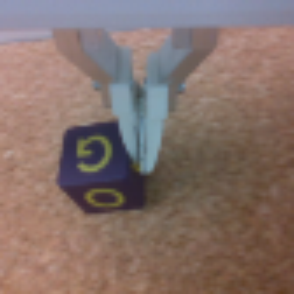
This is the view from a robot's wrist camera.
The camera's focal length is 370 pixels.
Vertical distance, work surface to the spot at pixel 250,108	0mm
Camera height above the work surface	181mm
